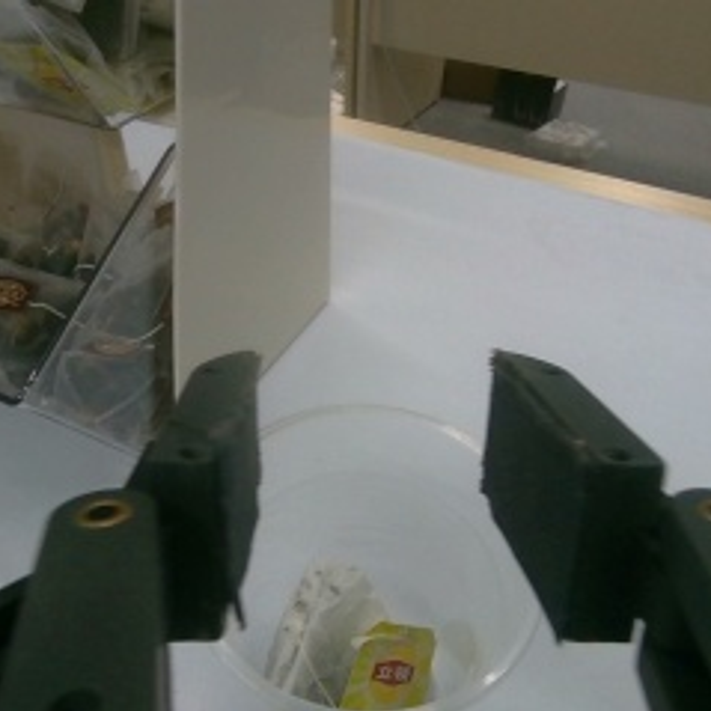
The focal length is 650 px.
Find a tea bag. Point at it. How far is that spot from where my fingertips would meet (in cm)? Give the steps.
Where the fingertips would meet: pixel (365, 394), depth ≈ 11.2 cm
Tea bag: pixel (334, 611), depth ≈ 16.4 cm
Ahead = object depth - fingertip depth = 16.4 - 11.2 = 5.2 cm
Right of the fingertips ≈ -0.4 cm
Down from the fingertips ≈ 5.8 cm
Distance = √(ahead² + right² + down²) = √(5.2² + (-0.4)² + 5.8²) = 7.8 cm
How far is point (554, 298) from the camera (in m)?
0.333
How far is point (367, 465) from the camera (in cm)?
15.8
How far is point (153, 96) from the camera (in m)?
0.187
